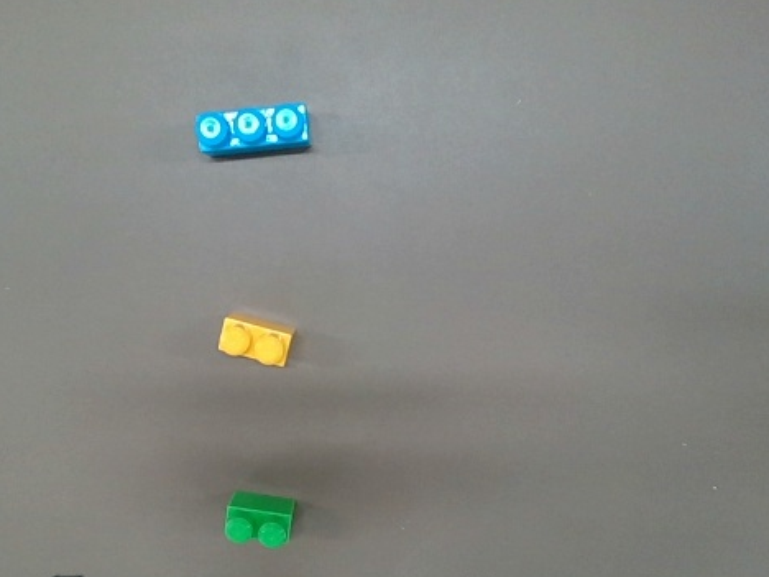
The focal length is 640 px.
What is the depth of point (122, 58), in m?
0.57
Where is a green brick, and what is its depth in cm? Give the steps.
Location: (260, 518)
Edges: (225, 514), (291, 524)
Size in pixels = sqrt((291 - 225)**2 + (524 - 514)**2) = 67 px
Real size ~ 6.5 cm
Depth = focal length * real size / size in pixels = 640 * 6.5 / 67 = 62.1 cm
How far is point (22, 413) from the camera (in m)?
0.64
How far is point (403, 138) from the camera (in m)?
0.57
